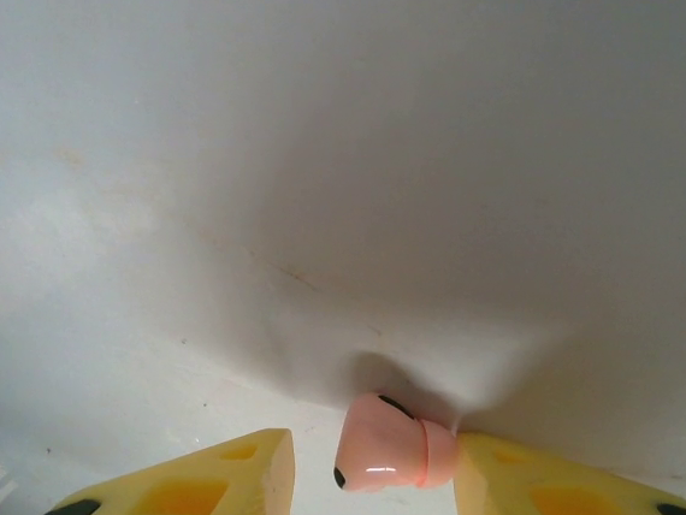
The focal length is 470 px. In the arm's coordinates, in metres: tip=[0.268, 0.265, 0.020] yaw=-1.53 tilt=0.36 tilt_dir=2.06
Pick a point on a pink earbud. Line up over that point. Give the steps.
Pink earbud: at (388, 448)
Going straight down, the gripper lands at: (375, 452)
Gap right in the picture: about 0.003 m
Gap up in the picture: about 0.009 m
Picture right, in the arm's axes = (cos(yaw), sin(yaw)) = (cos(-1.53), sin(-1.53)) = (0.041, -0.999)
Picture up, in the arm's axes = (-sin(yaw), cos(yaw)) = (0.999, 0.041)
Move = gap right * picture right + gap up * picture up = 0.003 * (0.041, -0.999) + 0.009 * (0.999, 0.041) = (0.009, -0.003) m
Goal = tip + move = (0.268, 0.265) + (0.009, -0.003) = (0.277, 0.262) m
Length of the move = sqrt(0.009^2 + (-0.003)^2) = 0.009 m
Lined up before moving (within 0.02 m)? 0.009 < 0.02, so yes
